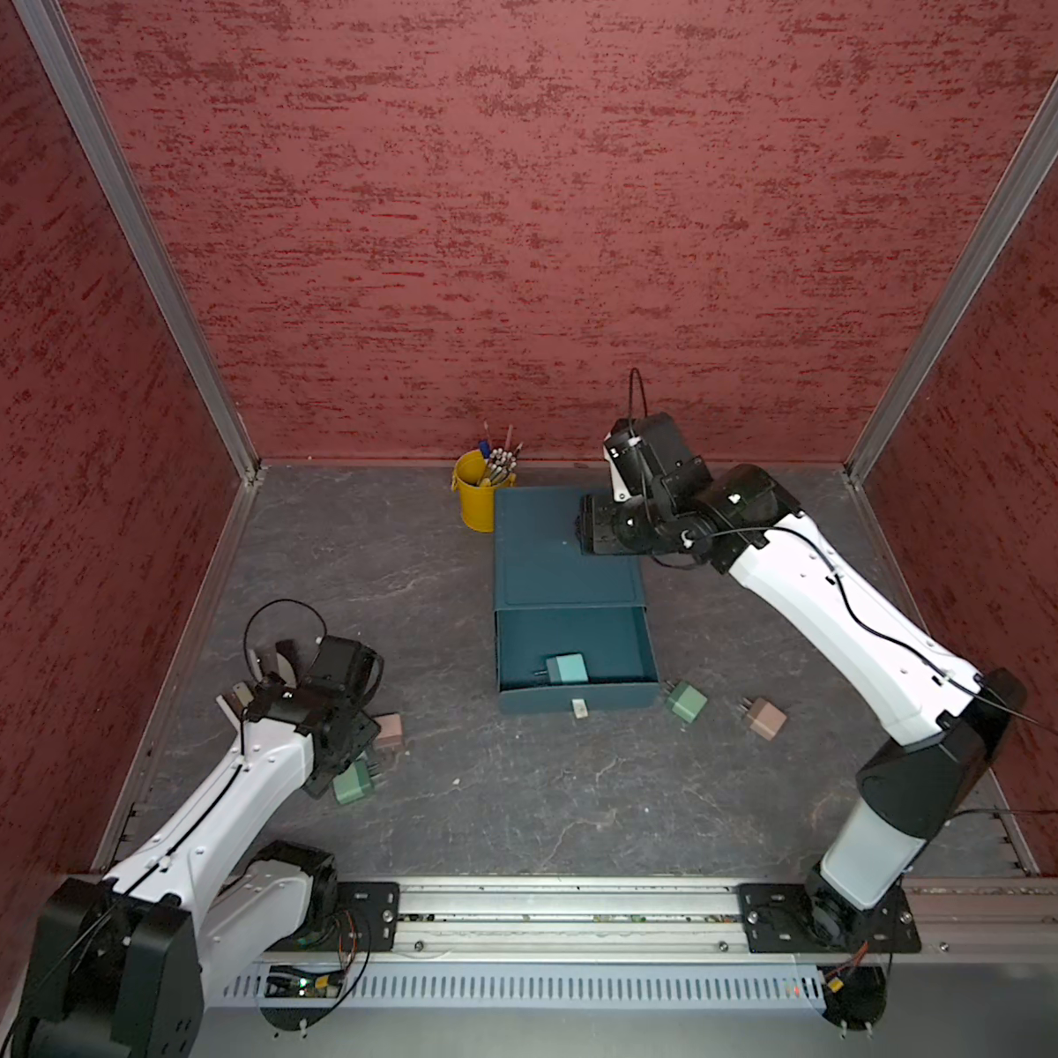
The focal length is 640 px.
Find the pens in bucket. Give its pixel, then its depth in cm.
(502, 462), 100.4 cm
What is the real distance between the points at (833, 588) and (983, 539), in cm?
64.0
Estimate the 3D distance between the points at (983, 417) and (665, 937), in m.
0.841
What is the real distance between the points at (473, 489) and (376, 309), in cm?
32.4
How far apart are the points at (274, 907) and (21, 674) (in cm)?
40.3
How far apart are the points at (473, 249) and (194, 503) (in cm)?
63.4
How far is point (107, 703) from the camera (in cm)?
85.8
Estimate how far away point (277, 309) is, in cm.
101.8
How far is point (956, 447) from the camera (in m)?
1.002
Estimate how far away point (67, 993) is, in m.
0.397
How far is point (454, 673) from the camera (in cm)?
95.9
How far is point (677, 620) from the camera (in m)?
1.022
